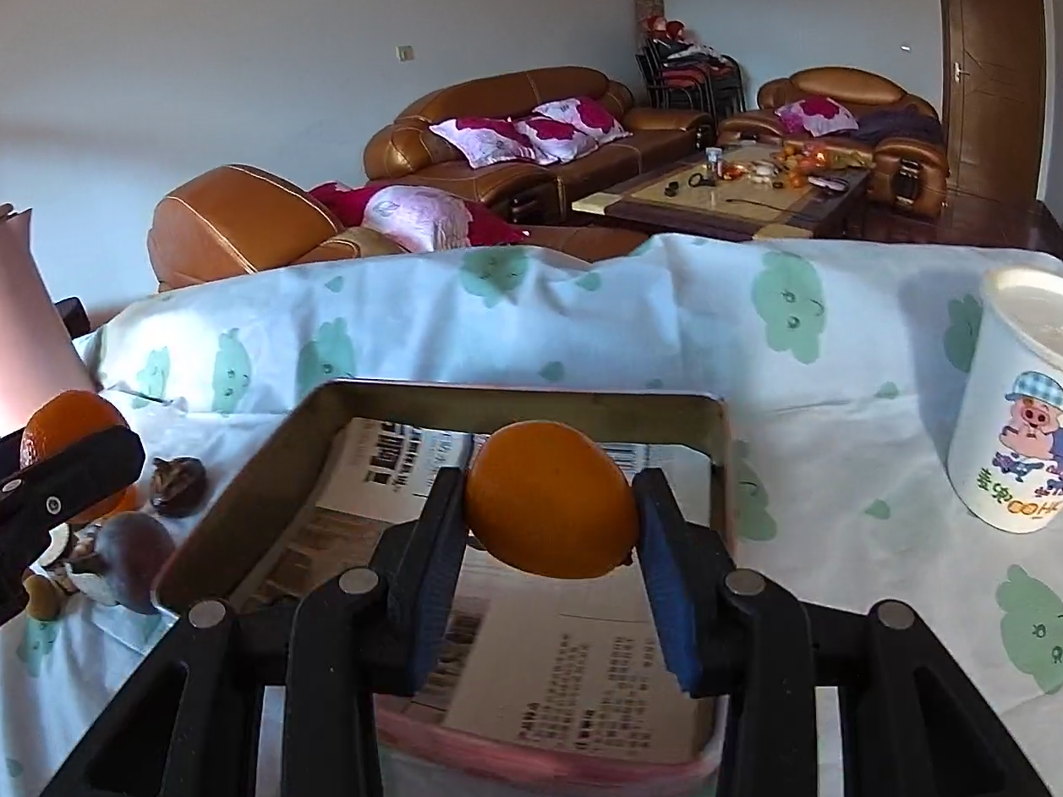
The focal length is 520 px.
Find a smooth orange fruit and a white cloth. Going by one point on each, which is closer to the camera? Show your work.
Smooth orange fruit: at (547, 500), depth ≈ 10.3 cm
White cloth: at (838, 351), depth ≈ 25.5 cm
Comparison: 10.3 < 25.5
Closer to the camera: smooth orange fruit
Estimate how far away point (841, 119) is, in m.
2.712
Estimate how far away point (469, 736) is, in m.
0.099
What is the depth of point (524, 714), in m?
0.141
